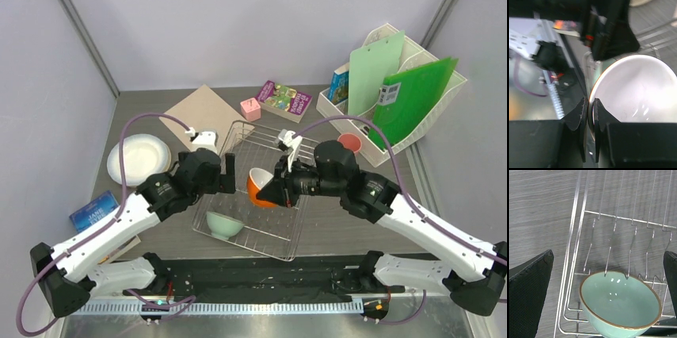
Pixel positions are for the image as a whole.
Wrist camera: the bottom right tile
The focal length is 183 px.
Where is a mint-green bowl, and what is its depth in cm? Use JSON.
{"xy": [621, 304], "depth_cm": 28.0}
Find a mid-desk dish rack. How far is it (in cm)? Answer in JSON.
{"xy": [576, 213], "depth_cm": 33.9}
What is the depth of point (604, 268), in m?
0.343
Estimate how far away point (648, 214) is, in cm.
35.7
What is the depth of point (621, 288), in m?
0.297
